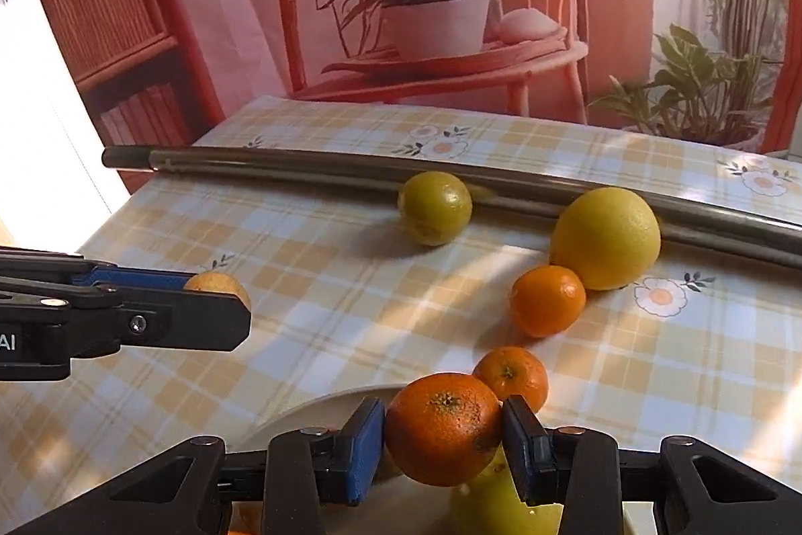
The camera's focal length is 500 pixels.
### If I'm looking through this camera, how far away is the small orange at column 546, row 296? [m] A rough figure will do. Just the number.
0.24

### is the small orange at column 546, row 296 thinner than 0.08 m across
yes

